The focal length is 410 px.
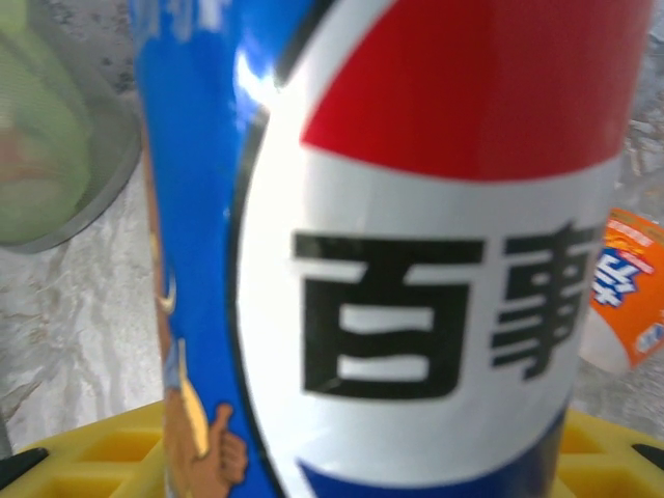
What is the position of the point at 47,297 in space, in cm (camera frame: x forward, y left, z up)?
(38.9, 27.7, -4.6)

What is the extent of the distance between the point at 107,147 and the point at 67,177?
0.164 ft

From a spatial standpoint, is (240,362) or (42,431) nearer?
(240,362)

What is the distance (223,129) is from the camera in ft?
0.151

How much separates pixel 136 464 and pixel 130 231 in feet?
1.239

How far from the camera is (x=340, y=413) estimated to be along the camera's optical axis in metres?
0.048

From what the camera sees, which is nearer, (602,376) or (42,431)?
(602,376)

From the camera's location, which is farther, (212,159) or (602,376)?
(602,376)

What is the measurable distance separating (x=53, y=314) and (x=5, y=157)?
0.474ft

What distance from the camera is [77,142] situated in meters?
0.375

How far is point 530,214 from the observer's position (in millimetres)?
48

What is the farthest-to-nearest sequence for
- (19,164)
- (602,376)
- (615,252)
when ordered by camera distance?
(19,164) > (602,376) > (615,252)

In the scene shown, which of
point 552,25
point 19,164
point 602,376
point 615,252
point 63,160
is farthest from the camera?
point 63,160

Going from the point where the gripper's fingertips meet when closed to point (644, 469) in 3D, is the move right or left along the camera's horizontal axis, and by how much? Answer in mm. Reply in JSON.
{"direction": "right", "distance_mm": 43}

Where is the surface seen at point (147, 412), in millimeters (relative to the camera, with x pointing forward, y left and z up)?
(77, 36, -31)

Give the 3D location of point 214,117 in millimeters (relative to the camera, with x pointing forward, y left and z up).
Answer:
(46, 14, 15)

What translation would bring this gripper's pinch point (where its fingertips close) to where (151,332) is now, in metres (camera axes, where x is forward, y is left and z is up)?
(0.237, 0.150, -0.033)

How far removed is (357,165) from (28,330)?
448 millimetres

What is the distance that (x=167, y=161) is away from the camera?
0.166ft

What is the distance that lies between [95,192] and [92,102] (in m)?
0.087

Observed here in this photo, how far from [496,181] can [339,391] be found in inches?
1.19

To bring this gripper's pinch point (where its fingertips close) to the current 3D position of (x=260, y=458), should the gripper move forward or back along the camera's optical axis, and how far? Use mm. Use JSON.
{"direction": "back", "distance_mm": 43}

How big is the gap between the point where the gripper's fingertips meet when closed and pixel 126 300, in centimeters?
32.0

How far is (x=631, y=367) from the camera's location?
0.183 metres

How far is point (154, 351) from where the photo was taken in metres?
0.321

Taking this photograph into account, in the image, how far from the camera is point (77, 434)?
0.225 feet

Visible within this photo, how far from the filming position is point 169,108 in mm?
49
